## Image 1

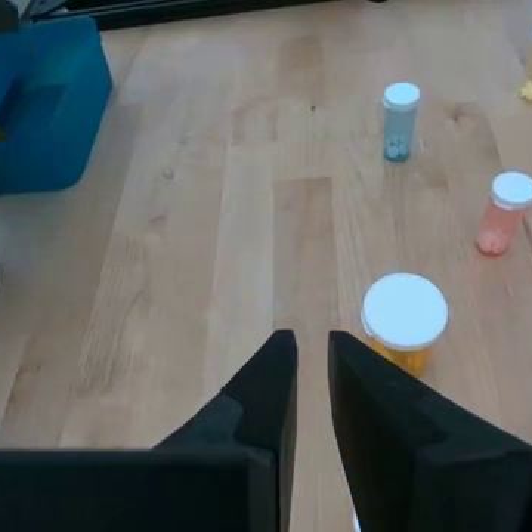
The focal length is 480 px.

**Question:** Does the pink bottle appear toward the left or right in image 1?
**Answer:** right

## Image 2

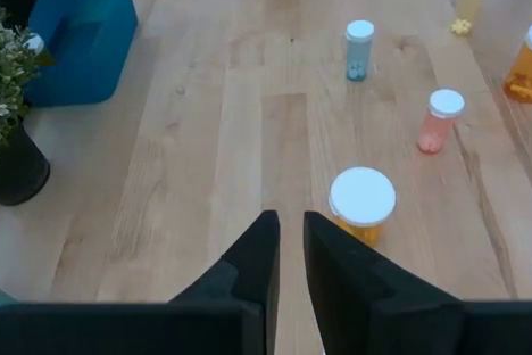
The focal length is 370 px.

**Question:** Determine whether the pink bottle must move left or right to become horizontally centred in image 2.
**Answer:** left

